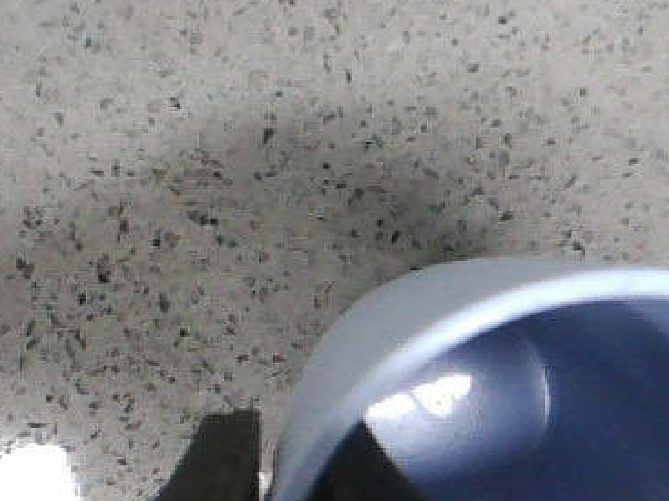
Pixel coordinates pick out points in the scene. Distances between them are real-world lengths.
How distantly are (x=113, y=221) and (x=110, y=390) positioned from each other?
0.035m

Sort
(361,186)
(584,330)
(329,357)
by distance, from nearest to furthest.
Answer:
(329,357), (584,330), (361,186)

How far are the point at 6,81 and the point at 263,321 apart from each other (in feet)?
0.236

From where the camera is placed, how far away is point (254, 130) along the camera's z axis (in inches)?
7.44

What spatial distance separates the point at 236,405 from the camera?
189 mm

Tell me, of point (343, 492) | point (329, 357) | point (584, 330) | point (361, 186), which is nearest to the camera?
point (343, 492)

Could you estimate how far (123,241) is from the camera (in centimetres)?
18.4

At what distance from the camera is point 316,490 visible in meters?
0.104

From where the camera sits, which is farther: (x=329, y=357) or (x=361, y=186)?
(x=361, y=186)

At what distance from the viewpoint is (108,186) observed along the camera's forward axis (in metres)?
0.183

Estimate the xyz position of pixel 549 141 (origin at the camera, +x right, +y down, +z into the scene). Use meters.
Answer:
(0.047, -0.024, 0.202)

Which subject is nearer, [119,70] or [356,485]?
[356,485]

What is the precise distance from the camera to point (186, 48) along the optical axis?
18.6 centimetres

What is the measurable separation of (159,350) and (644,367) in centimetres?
9.4

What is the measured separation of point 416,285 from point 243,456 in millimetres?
65

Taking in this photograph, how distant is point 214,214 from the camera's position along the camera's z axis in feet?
0.615

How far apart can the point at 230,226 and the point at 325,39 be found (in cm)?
4.5

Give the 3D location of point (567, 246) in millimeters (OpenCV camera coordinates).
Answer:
(52, -1, 204)

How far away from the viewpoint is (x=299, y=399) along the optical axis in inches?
5.17

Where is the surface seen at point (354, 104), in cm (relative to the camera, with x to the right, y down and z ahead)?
(0.4, -3.1, 19.3)

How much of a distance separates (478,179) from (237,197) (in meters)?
0.053

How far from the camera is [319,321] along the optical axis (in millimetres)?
192

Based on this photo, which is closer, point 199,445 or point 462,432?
point 199,445
